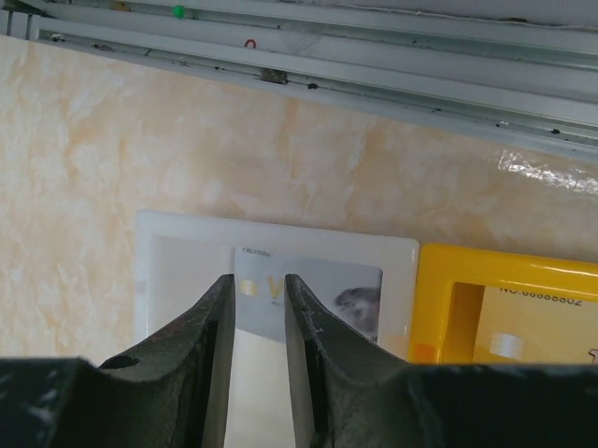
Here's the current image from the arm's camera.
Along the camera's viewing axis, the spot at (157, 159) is 27.1 centimeters out.
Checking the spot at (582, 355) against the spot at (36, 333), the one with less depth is the spot at (582, 355).
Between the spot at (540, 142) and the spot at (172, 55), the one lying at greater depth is the spot at (172, 55).
